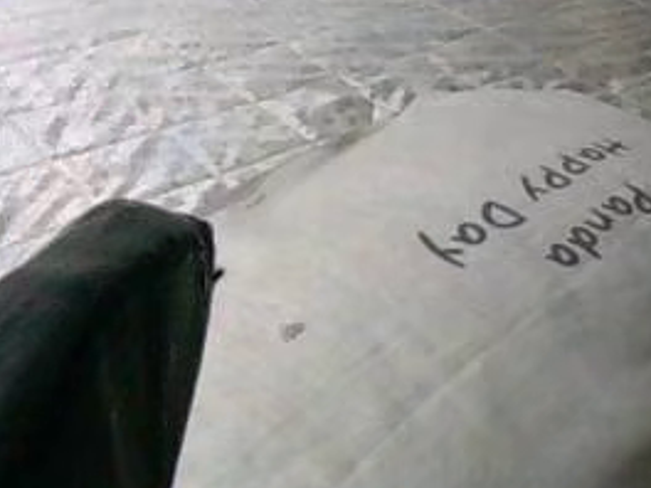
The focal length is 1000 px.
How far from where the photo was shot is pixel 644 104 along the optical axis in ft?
2.86

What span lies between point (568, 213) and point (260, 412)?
182mm

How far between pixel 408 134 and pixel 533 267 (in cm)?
16.9

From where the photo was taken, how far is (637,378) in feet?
1.37

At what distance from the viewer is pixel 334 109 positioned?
880mm

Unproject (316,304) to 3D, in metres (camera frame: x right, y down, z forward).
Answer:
(-0.003, 0.025, 0.433)

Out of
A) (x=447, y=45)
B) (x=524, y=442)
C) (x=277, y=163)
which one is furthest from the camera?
(x=447, y=45)

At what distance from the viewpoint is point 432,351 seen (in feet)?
1.35

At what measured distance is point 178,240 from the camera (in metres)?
0.10

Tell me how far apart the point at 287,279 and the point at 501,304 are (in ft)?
0.31

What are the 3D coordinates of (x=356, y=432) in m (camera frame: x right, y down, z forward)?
(0.012, 0.070, 0.381)

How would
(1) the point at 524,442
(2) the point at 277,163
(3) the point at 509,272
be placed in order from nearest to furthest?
(1) the point at 524,442 < (3) the point at 509,272 < (2) the point at 277,163

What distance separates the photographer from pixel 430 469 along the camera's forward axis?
37.3cm

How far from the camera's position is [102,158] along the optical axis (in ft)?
2.72

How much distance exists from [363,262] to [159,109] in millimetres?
478

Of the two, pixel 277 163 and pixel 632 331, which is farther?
pixel 277 163

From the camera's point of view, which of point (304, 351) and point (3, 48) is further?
point (3, 48)

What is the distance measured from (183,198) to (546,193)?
1.190 ft

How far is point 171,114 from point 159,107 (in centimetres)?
1.9

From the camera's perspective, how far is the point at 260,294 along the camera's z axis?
1.455 ft

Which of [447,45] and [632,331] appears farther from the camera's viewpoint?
[447,45]

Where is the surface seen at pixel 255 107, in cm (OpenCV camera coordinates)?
(-6.0, -12.0, 88.7)

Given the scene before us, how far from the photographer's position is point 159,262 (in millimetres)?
90
